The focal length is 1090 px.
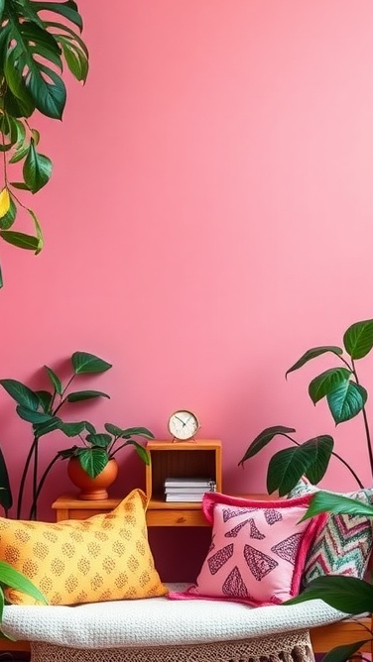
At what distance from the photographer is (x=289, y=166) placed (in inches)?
162

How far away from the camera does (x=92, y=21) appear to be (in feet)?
13.6

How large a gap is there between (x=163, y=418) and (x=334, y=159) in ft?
3.82

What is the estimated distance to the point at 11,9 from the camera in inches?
138

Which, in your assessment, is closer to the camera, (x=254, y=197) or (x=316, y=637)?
(x=316, y=637)

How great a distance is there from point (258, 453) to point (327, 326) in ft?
1.79

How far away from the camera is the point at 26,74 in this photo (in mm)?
3855

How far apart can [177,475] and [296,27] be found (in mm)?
1723

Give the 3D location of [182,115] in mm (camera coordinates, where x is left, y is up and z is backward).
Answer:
(17, 804, -4138)

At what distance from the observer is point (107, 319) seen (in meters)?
4.16

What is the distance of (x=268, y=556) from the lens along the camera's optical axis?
3568mm

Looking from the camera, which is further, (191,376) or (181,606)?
(191,376)

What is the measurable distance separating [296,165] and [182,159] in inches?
16.8

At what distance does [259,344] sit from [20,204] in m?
1.03

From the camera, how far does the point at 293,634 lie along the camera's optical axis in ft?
11.1

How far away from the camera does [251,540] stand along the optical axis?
362 centimetres

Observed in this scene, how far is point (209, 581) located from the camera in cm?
365

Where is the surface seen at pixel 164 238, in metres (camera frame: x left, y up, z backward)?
(0.08, 0.35, -4.15)

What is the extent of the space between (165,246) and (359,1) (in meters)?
1.14

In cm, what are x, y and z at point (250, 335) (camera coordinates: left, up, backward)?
(-24, -2, -414)
